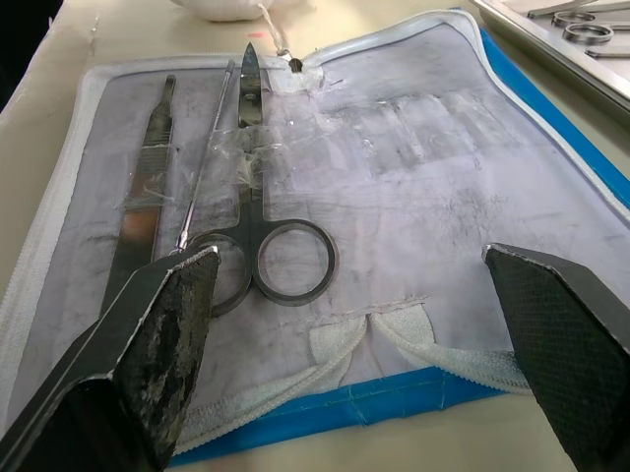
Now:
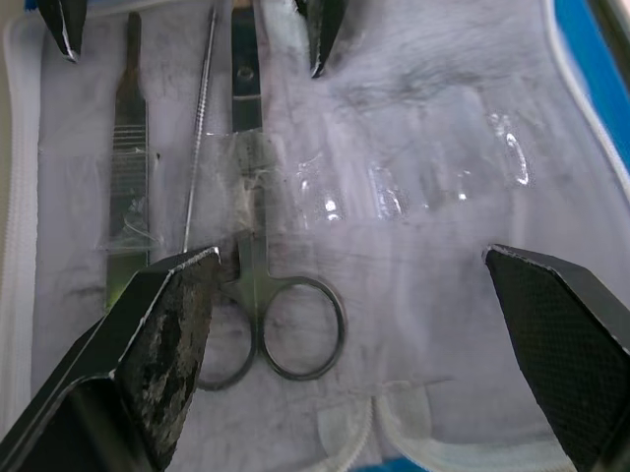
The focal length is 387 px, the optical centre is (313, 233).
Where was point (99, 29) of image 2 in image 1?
[144, 86]
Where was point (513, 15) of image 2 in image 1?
[461, 63]
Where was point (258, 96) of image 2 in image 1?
[260, 115]
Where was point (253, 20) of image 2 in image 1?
[259, 78]
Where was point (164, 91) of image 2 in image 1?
[188, 115]
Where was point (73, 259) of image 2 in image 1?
[95, 216]
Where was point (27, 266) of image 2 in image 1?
[55, 223]
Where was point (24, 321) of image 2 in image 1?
[42, 264]
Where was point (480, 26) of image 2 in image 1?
[436, 70]
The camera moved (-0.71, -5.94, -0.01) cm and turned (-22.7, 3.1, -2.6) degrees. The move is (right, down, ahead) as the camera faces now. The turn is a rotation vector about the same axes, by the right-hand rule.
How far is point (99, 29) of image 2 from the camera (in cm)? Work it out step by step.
In image 1: (144, 86)
Lens distortion: small
With the camera's turn undone = (144, 86) rotated by (22.7, -3.1, 2.6) degrees = (76, -156)
Shift in y = -156 - 29 = -185 px
Pixels from centre = -156 - 233 = -389 px
Depth = (focal length · move down - pixels from centre · move ahead) / shift = (387 · (-5.94) - (-389) · (-0.01)) / (-185) = (-2298.78 - 3.89) / (-185) = -2302.67 / (-185) = 12.4 cm
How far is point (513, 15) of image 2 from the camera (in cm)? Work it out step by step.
In image 1: (461, 63)
Lens distortion: small
With the camera's turn undone = (461, 63) rotated by (22.7, -3.1, 2.6) degrees = (493, -155)
Shift in y = -155 - 15 = -170 px
Pixels from centre = -155 - 233 = -388 px
Depth = (focal length · move down - pixels from centre · move ahead) / shift = (387 · (-5.94) - (-388) · (-0.01)) / (-170) = (-2298.78 - 3.88) / (-170) = -2302.66 / (-170) = 13.5 cm
